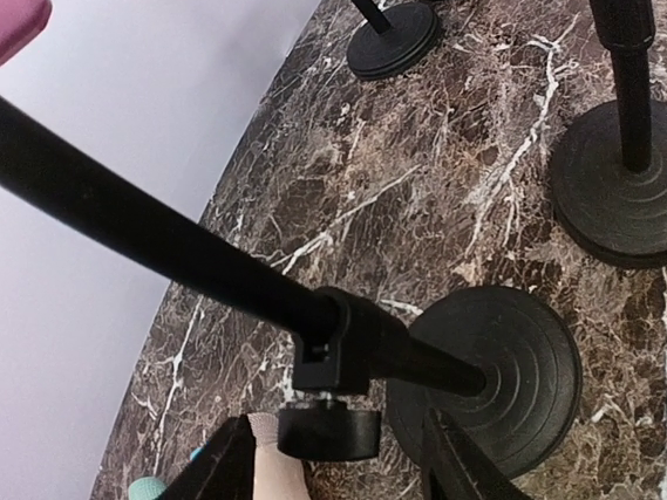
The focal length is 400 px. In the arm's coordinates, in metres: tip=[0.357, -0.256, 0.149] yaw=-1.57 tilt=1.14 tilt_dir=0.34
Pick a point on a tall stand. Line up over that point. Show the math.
Tall stand: pixel (633, 159)
Going straight down, the gripper lands at: (337, 433)
Offset right in the image ~ 0.118 m
Offset up in the image ~ 0.111 m
Image right, in the arm's axes = (cos(yaw), sin(yaw)) = (cos(-1.57), sin(-1.57)) = (0.001, -1.000)
Image up, in the arm's axes = (-sin(yaw), cos(yaw)) = (1.000, 0.001)
Move = offset right * image right + offset up * image up = 0.118 * (0.001, -1.000) + 0.111 * (1.000, 0.001) = (0.111, -0.118) m
New position = tip + move = (0.357, -0.256) + (0.111, -0.118) = (0.468, -0.374) m
Distance to move = sqrt(0.111**2 + (-0.118)**2) = 0.162 m
Lined up before the move (within 0.02 m)? 0.162 >= 0.02, so no
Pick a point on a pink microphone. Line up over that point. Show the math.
Pink microphone: pixel (5, 14)
Going straight down, the gripper lands at: (337, 433)
Offset right in the image ~ 0.011 m, after correcting for the viewing angle (in raw pixels, the point is left of the landing spot)
Offset up in the image ~ 0.044 m
Image right, in the arm's axes = (cos(yaw), sin(yaw)) = (cos(-1.57), sin(-1.57)) = (0.001, -1.000)
Image up, in the arm's axes = (-sin(yaw), cos(yaw)) = (1.000, 0.001)
Move = offset right * image right + offset up * image up = 0.011 * (0.001, -1.000) + 0.044 * (1.000, 0.001) = (0.044, -0.011) m
New position = tip + move = (0.357, -0.256) + (0.044, -0.011) = (0.401, -0.267) m
Distance to move = sqrt(0.044**2 + (-0.011)**2) = 0.045 m
Lined up before the move (within 0.02 m)? 0.045 >= 0.02, so no
